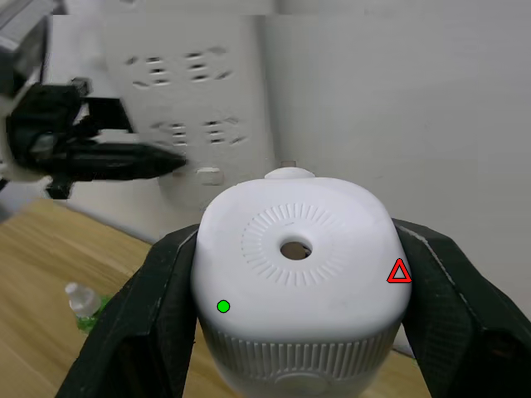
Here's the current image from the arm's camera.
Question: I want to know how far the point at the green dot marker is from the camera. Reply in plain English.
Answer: Depth: 7.1 cm.

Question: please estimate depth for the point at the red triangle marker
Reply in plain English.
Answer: That's 7.6 cm.

